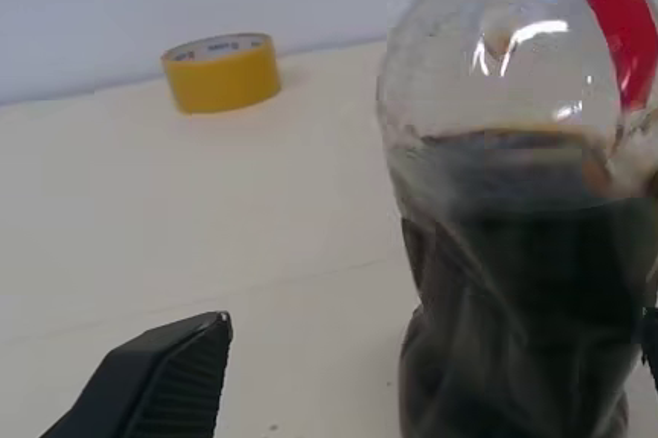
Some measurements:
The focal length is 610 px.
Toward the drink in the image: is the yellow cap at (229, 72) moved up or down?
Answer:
Down
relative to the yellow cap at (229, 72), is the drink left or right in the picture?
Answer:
Right
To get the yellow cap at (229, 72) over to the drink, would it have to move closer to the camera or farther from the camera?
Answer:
Closer
